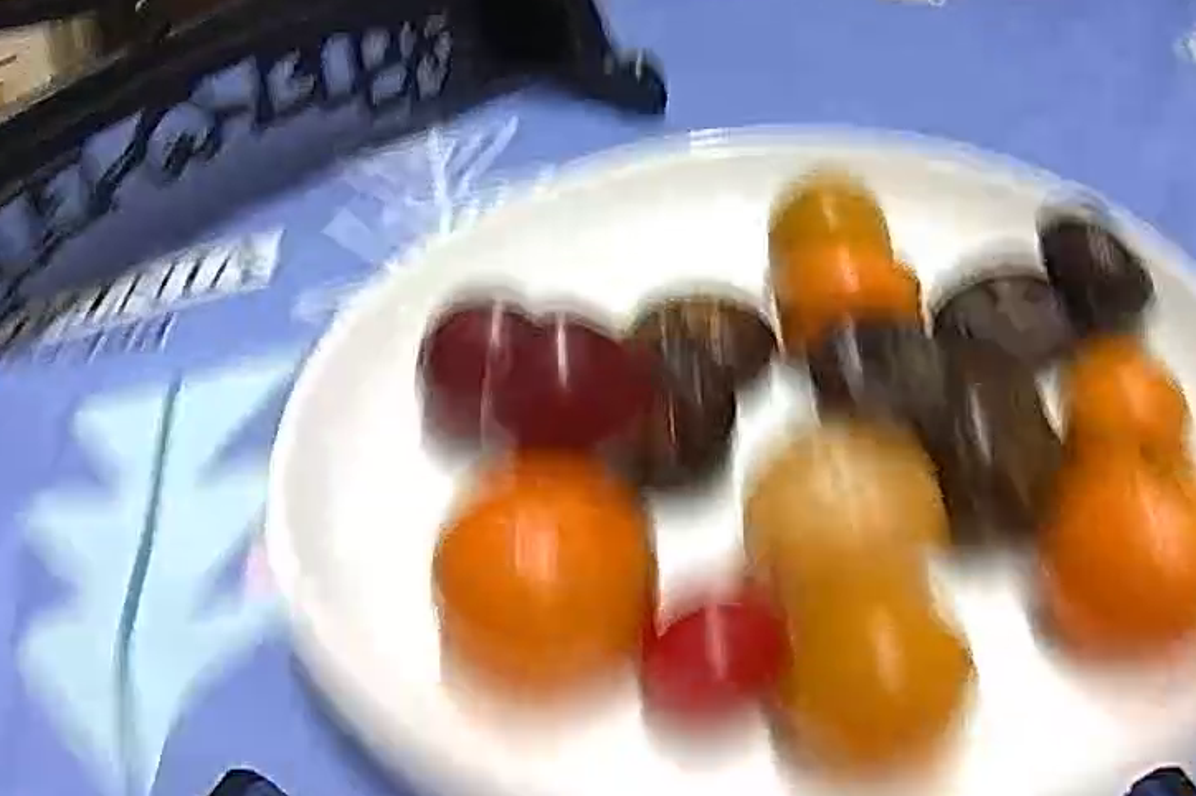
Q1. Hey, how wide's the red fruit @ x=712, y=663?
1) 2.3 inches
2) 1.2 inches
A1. 2)

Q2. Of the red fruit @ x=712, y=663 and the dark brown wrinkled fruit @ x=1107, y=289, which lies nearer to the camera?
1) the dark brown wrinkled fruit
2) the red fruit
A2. 2)

